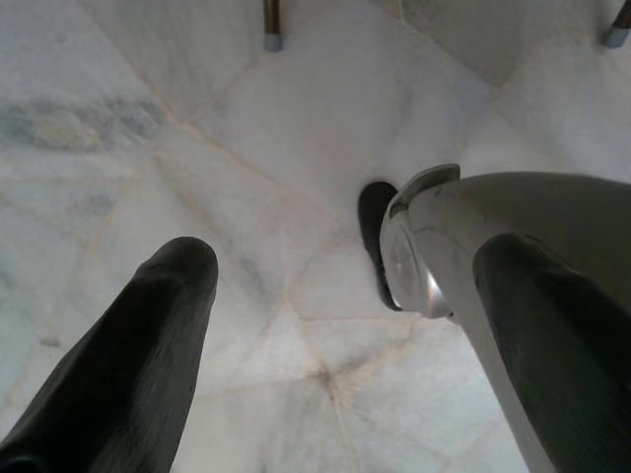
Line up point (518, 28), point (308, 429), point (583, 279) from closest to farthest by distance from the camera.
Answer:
point (583, 279) → point (518, 28) → point (308, 429)

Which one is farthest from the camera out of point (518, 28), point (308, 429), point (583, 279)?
point (308, 429)

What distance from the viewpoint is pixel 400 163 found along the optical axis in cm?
56.6

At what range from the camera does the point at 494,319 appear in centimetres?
9.3

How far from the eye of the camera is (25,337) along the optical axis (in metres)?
0.631

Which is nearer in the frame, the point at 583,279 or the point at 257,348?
the point at 583,279

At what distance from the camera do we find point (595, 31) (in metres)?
0.539

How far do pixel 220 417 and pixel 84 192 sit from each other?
40.3 centimetres

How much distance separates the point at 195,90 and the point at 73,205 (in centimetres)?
25.1

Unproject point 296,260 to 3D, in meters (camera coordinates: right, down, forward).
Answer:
(-0.033, 0.036, 0.594)

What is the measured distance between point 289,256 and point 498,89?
0.376m

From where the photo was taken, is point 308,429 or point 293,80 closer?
point 293,80

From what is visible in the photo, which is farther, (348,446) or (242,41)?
(348,446)

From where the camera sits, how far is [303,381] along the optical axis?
2.039ft

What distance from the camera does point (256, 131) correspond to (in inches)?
22.30

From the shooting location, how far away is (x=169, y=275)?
0.259 ft

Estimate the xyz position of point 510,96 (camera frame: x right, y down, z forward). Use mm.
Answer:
(265, -194, 553)

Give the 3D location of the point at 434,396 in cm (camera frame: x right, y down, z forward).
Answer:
(17.7, 24.6, 61.4)

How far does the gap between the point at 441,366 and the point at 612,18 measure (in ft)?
1.765

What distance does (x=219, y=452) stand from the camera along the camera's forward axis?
25.47 inches

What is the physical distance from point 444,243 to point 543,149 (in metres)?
0.462

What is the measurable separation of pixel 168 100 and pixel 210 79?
6.7 cm

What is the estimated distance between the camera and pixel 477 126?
55.4cm
